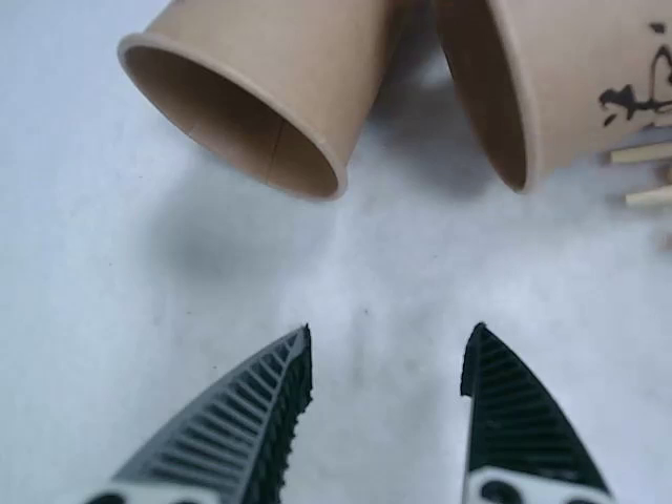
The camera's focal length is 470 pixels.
> What distance is the point at (x=507, y=372) from the camera at in cm? Reply in plain English.
It's roughly 10.5 centimetres from the lens.
> How far do you reckon the point at (x=611, y=83) is from the point at (x=63, y=277) in cm? Reply in plain English.
Estimated: 21.1 centimetres.
> Work out how far the point at (x=48, y=345) is from the camera's viewpoint. [cm] Reply in plain English.
Somewhere near 20.1 centimetres.
> The point at (x=578, y=326) — depth in cm? Reply in plain English.
About 13.5 centimetres from the camera.
> How far into the scene is the point at (x=611, y=83), counting from the camera in cm? Reply in plain English.
That's 9.4 centimetres.
